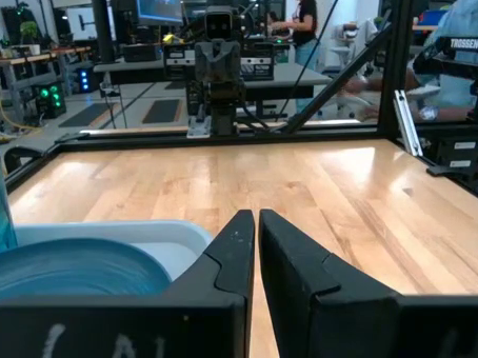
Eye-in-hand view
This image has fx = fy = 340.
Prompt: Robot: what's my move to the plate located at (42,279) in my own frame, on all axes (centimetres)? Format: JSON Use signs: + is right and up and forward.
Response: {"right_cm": -20, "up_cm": -17, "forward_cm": 19}

